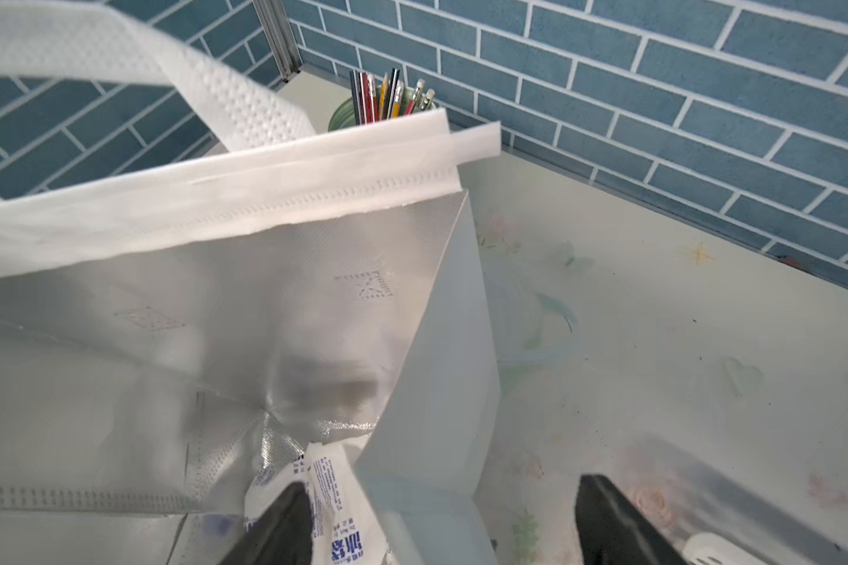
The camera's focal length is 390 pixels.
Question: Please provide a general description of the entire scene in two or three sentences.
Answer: An open bag with a shiny silver lining and a white strap stands on a pale, stained tabletop, with white packaging bearing blue print inside it. Behind it, a container of pencils or similar slender items stands near a corner where the walls show a blue brick pattern with white lines. Two dark gripper fingers are visible at the lower edge of the view.

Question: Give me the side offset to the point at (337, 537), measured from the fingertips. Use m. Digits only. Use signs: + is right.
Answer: -0.079

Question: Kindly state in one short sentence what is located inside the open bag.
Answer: White packaging with blue print is inside the bag.

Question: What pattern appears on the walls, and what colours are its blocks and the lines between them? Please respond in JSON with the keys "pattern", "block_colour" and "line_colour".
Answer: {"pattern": "brick", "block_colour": "blue", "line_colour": "white"}

